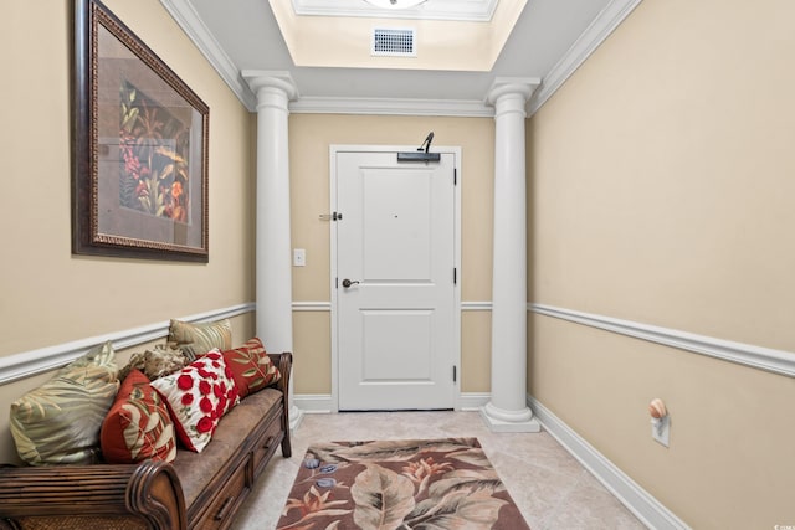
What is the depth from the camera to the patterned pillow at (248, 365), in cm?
185.1
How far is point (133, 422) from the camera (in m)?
1.052
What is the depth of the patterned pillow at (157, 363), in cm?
136.3
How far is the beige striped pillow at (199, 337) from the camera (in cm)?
169.3
